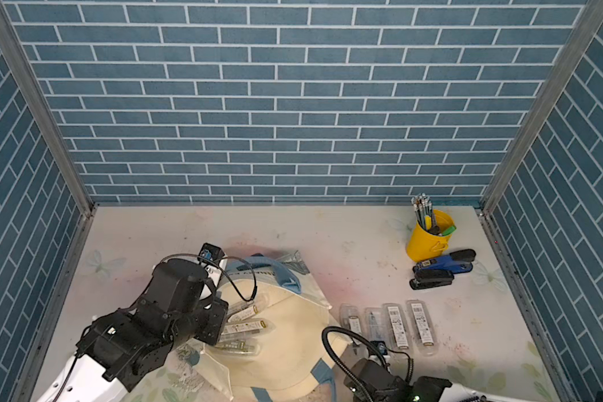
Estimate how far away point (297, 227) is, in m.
1.20
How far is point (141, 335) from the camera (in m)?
0.49
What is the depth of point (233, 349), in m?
0.92
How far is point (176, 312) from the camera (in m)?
0.54
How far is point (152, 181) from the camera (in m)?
1.22
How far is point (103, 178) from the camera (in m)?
1.22
